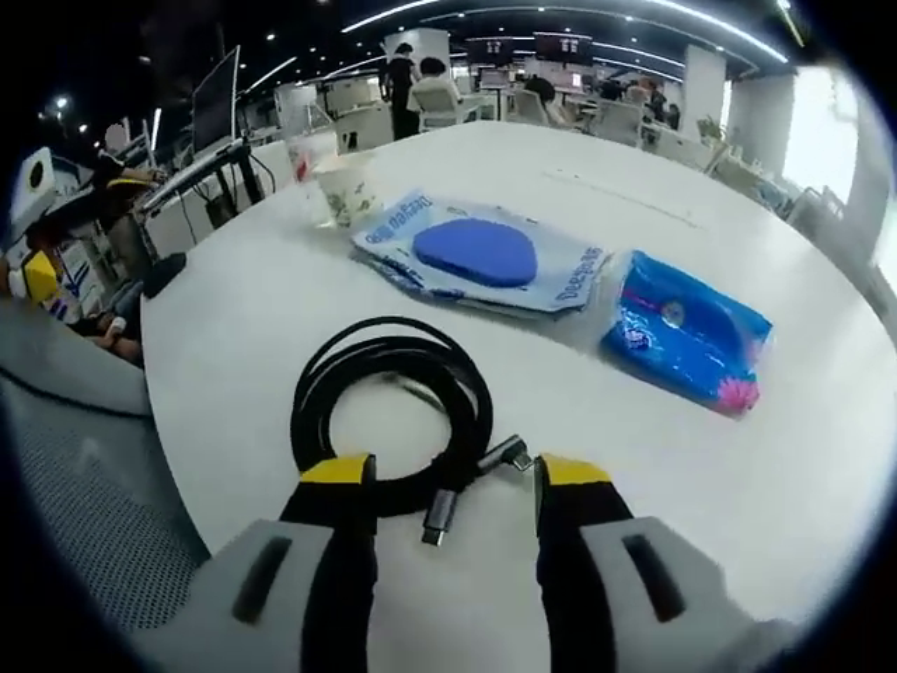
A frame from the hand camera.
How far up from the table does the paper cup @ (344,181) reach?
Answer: approximately 8.0 cm
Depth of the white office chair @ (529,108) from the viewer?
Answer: approximately 182.6 cm
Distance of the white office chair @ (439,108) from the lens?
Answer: approximately 229.3 cm
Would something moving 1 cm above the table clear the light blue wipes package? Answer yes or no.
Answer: no
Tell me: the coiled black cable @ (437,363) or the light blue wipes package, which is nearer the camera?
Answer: the coiled black cable
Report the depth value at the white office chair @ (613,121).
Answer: approximately 204.8 cm
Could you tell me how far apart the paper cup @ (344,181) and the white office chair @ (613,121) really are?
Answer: approximately 310.8 cm
